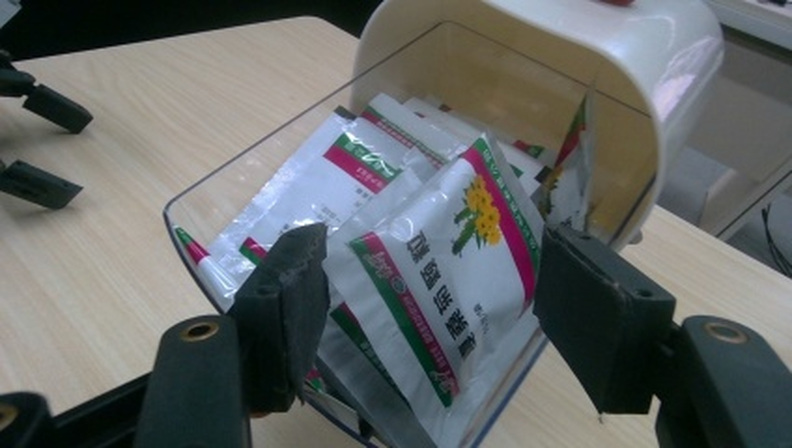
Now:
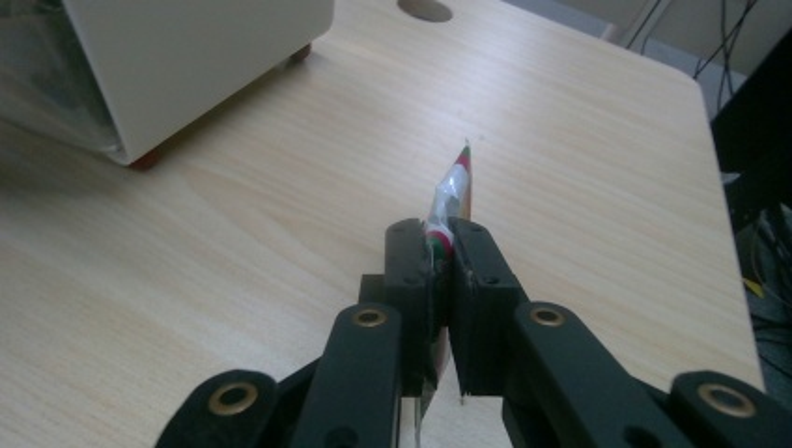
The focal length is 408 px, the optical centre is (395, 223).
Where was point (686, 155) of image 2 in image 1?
out of view
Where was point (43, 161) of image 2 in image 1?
hidden
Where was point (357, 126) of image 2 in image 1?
hidden
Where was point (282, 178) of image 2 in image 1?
[547, 409]
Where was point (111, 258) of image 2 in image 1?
out of view
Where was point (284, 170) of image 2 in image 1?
[547, 402]
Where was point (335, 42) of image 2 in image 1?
hidden
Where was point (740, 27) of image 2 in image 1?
out of view
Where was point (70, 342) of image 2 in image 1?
out of view
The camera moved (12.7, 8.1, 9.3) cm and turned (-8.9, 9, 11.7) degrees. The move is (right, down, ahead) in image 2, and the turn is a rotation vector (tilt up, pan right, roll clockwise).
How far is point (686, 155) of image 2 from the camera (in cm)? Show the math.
In image 1: out of view, so can't triangulate
Estimated depth ≈ 28.3 cm
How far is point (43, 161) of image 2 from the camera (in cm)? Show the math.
In image 1: hidden, so can't triangulate
Estimated depth ≈ 17.3 cm
